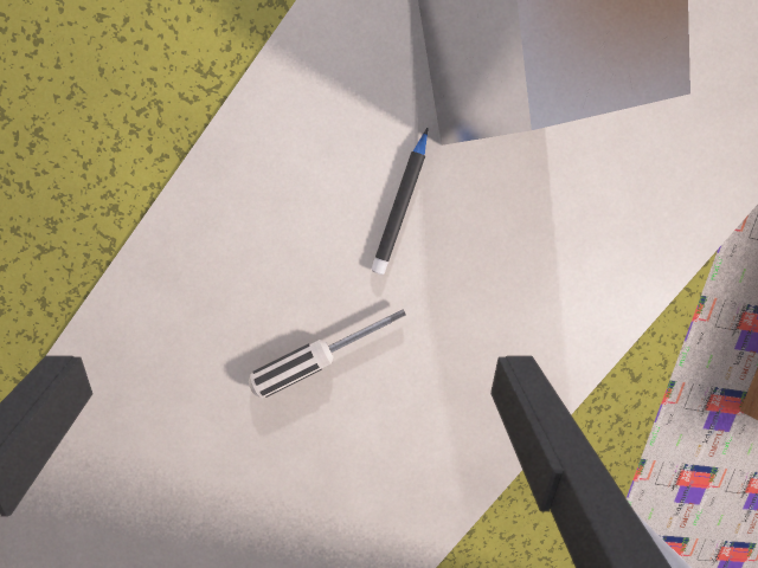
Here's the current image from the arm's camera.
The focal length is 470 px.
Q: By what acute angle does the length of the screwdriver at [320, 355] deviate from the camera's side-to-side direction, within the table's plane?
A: 25 deg
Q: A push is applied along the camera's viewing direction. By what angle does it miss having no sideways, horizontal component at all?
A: 17 deg
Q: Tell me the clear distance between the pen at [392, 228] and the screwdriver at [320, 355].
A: 2.5 centimeters
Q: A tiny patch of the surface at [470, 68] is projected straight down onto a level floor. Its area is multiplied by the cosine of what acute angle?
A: 90 deg
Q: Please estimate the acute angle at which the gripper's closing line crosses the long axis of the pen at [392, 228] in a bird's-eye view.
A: 72 deg
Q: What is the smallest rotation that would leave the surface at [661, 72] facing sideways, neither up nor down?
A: 90 deg
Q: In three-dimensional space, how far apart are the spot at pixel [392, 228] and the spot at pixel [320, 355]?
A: 8.7 centimeters
